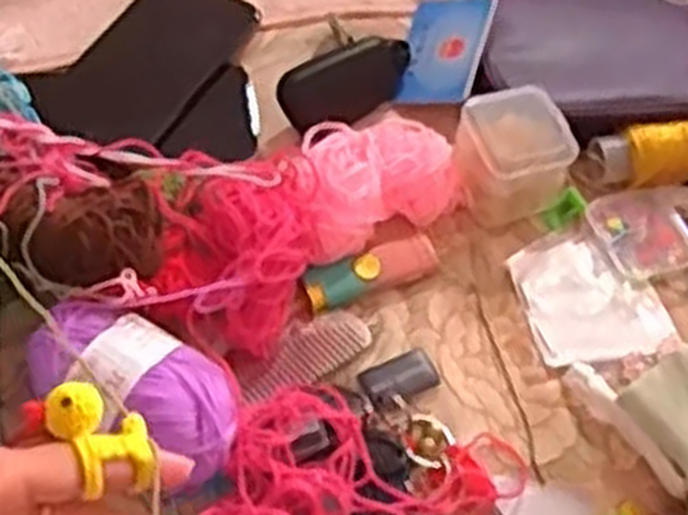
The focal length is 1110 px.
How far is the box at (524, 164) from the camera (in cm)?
64.1
